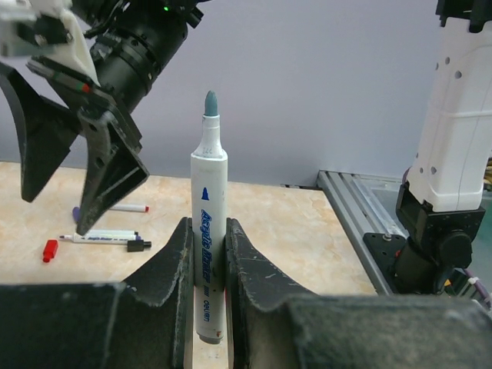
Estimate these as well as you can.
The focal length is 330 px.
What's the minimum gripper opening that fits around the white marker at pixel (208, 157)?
12 mm
